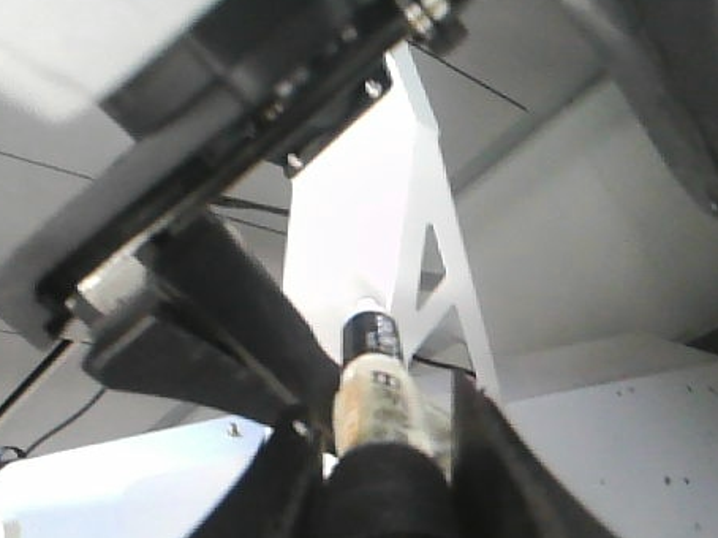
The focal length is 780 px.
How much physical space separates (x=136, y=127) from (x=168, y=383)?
0.226ft

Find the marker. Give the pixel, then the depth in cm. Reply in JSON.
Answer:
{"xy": [381, 391], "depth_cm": 13.6}

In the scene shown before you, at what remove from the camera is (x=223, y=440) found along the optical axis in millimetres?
596

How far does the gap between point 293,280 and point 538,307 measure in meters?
0.685

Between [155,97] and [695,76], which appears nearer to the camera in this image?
[155,97]

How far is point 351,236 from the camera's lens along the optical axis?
1.623 ft

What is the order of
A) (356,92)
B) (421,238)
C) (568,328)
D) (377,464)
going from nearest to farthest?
(377,464)
(356,92)
(421,238)
(568,328)

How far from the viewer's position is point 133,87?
126 mm

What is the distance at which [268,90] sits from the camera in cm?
11.6

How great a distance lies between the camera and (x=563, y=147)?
45.64 inches

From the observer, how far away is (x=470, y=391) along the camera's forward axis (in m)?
0.114

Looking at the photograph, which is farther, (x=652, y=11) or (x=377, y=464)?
(x=652, y=11)

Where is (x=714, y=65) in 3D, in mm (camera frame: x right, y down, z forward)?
(74, -42, 161)

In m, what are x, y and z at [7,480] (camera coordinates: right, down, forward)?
(-0.230, 0.138, 0.523)

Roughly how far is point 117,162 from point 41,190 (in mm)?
957

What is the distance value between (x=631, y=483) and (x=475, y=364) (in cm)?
16.3

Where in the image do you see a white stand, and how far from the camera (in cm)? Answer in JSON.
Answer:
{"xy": [369, 220], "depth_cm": 48.6}

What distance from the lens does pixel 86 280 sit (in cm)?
15.9

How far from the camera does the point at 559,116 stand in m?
1.166
